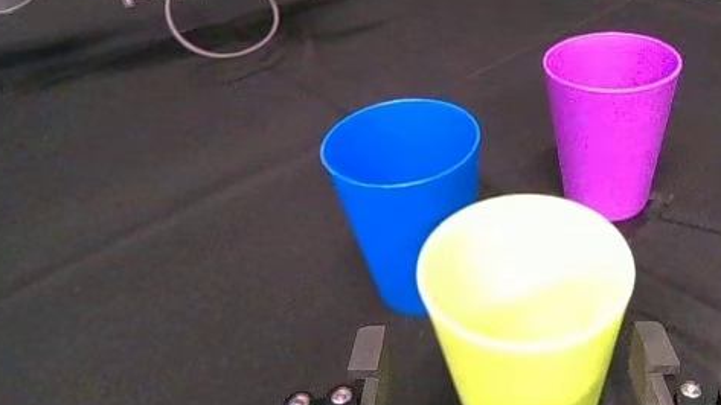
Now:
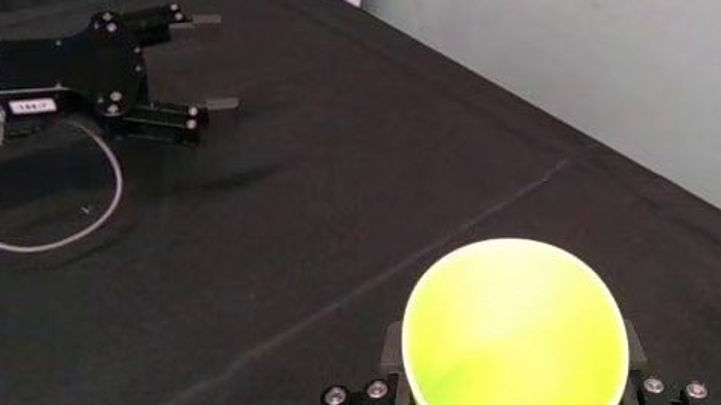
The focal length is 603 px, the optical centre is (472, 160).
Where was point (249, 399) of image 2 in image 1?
hidden
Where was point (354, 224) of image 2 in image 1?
[458, 43]
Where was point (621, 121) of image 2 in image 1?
hidden
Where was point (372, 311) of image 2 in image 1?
[482, 84]
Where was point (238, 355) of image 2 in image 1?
hidden
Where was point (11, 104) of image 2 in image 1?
out of view
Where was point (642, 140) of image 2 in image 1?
hidden
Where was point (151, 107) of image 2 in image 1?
out of view
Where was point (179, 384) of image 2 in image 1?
hidden
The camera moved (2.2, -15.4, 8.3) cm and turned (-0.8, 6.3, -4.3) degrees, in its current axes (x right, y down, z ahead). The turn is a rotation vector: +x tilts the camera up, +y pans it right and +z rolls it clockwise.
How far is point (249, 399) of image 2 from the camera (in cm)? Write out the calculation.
Match in image 1: hidden, so can't triangulate
Depth ~ 30.8 cm
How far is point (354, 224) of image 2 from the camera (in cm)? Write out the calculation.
Match in image 1: (458, 43)
Lens distortion: small
With the camera's turn undone = (458, 43) rotated by (0.8, -6.3, 4.3) degrees = (400, 30)
Shift in y = 30 - 224 = -194 px
Pixels from centre = 30 - 160 = -130 px
Depth = (focal length * move down - pixels from centre * move ahead) / shift = (603 * (-15.4) - (-130) * 8.3) / (-194) = (-9286.2 - (-1079)) / (-194) = -8207.2 / (-194) = 42.3 cm
